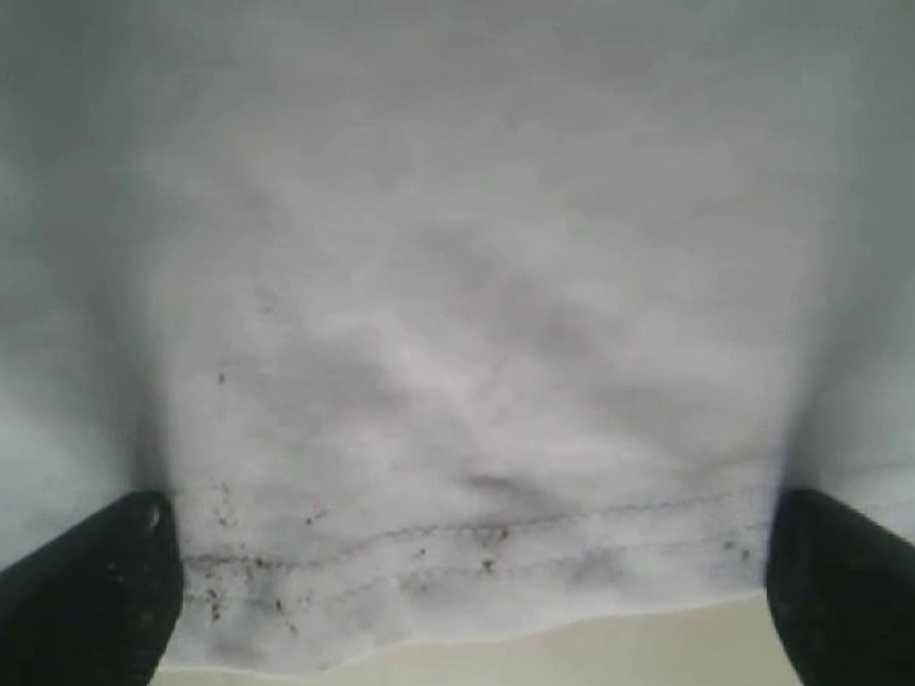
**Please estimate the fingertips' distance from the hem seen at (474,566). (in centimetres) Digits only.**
0.5

